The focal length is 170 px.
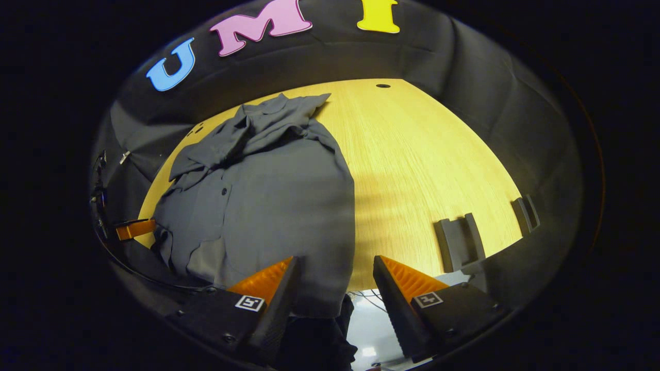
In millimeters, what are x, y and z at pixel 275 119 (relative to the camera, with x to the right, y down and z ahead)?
(-141, -203, 367)

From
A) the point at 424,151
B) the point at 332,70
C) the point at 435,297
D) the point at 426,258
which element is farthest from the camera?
the point at 332,70

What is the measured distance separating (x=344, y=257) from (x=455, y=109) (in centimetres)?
73.0

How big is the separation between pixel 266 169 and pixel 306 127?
12.6 cm

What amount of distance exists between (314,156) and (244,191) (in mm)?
138

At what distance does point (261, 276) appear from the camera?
0.336 ft

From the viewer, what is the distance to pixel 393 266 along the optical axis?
11.5 centimetres

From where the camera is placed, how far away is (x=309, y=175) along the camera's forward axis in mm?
250

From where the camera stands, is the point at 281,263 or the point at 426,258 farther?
the point at 426,258

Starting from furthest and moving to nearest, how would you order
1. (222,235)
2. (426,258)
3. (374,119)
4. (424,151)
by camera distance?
1. (374,119)
2. (424,151)
3. (222,235)
4. (426,258)

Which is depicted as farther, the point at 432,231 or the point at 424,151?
the point at 424,151

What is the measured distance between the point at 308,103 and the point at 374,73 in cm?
42.9

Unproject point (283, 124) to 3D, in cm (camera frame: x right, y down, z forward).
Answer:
(-8.9, -13.8, 27.9)

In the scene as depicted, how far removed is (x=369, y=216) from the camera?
0.200 m

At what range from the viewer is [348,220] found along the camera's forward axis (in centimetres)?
19.7

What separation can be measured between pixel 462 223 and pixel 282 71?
30.17 inches

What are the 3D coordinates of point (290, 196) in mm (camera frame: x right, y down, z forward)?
(-57, 11, 231)

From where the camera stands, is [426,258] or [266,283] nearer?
[266,283]

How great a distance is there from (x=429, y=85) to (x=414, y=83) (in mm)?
73

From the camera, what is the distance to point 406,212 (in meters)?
0.193

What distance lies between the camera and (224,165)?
1.001 ft

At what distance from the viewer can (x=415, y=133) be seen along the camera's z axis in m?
0.281

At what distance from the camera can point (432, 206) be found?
0.622ft
